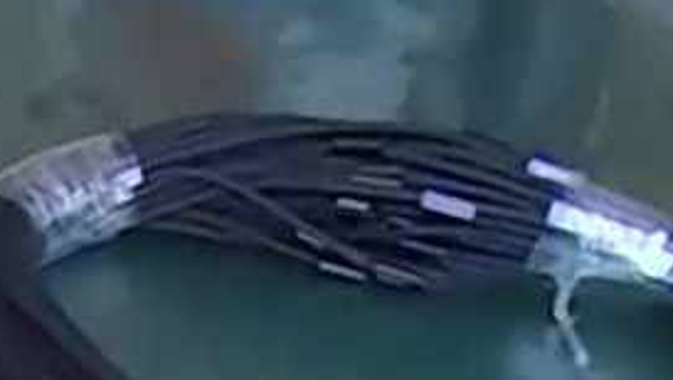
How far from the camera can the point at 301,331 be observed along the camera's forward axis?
574mm

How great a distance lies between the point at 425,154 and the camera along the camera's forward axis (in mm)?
551

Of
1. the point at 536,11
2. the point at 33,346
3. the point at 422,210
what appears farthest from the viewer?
the point at 536,11

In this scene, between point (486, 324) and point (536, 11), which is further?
point (536, 11)

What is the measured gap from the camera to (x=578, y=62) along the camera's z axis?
3.317 ft

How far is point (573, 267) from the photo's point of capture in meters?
0.551

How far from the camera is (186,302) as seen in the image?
1.874 feet

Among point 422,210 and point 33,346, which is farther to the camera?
point 422,210

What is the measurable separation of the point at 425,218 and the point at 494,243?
2.7 centimetres

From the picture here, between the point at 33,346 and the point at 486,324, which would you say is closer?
the point at 33,346

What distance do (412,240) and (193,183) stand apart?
0.272 feet

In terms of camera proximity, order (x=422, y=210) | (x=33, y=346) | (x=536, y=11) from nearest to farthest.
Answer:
1. (x=33, y=346)
2. (x=422, y=210)
3. (x=536, y=11)

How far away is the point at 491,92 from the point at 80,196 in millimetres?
573

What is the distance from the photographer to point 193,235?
557 mm

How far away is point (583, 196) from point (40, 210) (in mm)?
196

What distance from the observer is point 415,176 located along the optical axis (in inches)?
21.48

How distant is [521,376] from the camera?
567 mm

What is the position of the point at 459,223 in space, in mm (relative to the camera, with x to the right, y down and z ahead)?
(44, 12, 545)

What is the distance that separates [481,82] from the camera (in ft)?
3.522

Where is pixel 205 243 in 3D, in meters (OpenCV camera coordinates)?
(-0.049, 0.020, 0.560)

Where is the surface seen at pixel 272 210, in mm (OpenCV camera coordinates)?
(-24, 8, 553)

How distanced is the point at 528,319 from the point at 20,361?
7.63 inches

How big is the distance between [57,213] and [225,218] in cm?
6.2
